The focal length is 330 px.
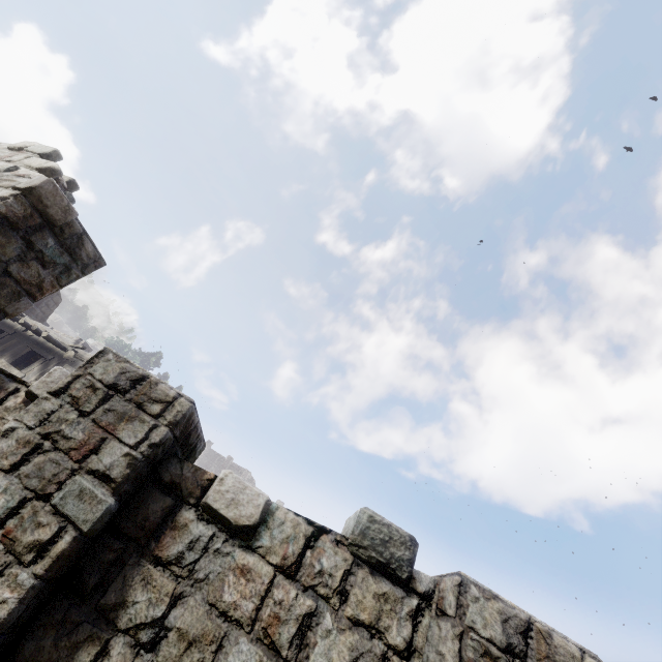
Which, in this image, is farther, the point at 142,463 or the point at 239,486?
the point at 239,486

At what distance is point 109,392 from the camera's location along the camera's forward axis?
3406 millimetres

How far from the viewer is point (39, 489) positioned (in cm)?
278

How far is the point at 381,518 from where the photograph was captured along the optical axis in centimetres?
342

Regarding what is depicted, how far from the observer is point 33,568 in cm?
246

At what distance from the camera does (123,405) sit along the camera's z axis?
11.0ft

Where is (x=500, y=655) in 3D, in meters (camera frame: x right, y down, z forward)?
(1.34, 2.57, 2.63)

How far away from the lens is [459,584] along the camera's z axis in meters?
2.88

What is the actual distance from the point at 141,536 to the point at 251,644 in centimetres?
132

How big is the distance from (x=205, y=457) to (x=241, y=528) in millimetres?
67394

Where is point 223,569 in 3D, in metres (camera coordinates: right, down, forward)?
(-0.96, 2.14, 2.97)

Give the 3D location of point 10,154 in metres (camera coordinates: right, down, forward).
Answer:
(-6.01, -3.31, 6.21)

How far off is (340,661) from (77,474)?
2.74 metres

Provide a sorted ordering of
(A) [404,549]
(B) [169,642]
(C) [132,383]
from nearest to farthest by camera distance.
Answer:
1. (B) [169,642]
2. (A) [404,549]
3. (C) [132,383]

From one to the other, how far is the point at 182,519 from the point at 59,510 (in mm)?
980

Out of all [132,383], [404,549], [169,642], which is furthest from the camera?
[132,383]

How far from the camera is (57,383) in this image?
3713 mm

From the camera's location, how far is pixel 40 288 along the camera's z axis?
4.58m

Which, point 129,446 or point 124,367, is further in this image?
point 124,367

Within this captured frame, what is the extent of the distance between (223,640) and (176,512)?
110 cm

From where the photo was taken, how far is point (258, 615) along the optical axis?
282 centimetres

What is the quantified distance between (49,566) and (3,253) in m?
3.74

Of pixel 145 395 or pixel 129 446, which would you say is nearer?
pixel 129 446
